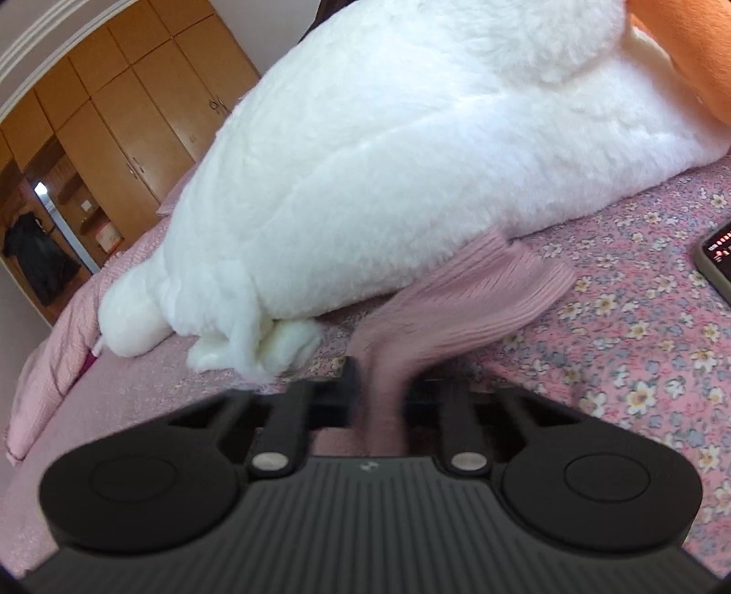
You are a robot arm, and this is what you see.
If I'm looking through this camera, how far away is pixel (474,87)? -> around 4.7 inches
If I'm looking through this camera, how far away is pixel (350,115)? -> around 5.2 inches
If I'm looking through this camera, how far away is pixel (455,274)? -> around 5.9 inches
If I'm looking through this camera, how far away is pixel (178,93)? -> around 79.0 inches
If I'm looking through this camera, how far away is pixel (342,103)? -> around 5.2 inches
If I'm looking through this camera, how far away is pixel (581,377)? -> around 4.2 inches
